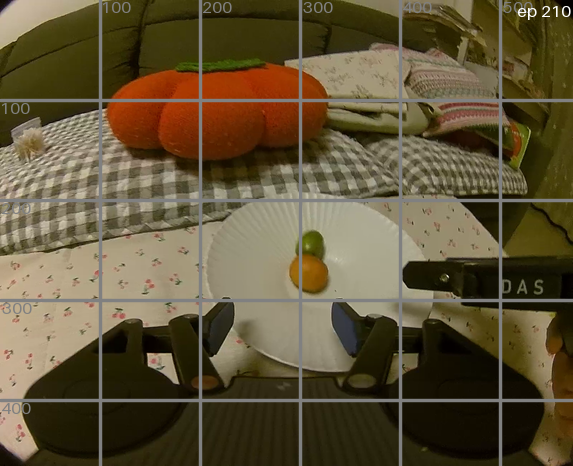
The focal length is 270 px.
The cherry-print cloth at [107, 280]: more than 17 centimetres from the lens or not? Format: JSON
{"result": true}
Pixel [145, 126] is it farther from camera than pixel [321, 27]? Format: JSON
{"result": false}
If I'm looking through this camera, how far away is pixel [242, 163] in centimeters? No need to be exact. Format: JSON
{"result_cm": 35}
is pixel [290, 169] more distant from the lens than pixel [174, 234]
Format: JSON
{"result": true}
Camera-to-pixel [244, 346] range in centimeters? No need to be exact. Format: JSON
{"result_cm": 21}
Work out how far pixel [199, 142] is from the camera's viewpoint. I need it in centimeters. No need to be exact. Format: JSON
{"result_cm": 28}
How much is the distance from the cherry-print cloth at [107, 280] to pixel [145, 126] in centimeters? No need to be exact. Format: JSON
{"result_cm": 18}
